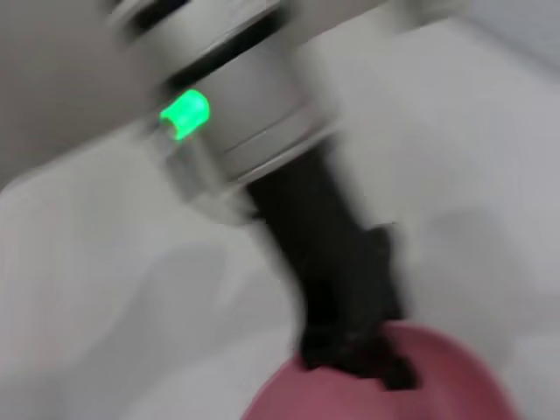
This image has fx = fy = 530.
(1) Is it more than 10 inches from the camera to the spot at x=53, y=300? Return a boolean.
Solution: True
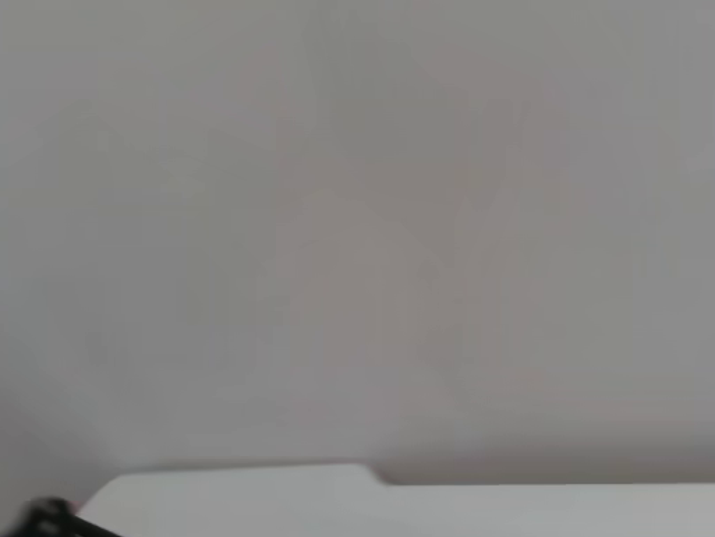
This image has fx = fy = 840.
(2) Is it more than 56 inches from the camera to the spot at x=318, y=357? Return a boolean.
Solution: False
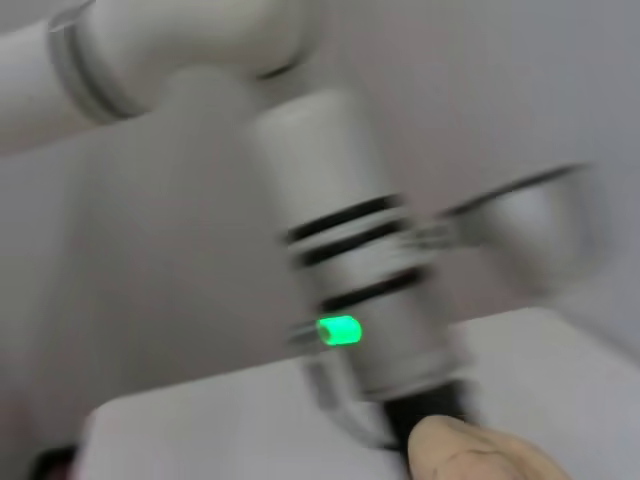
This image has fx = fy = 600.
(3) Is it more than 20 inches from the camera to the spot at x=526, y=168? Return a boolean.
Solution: True
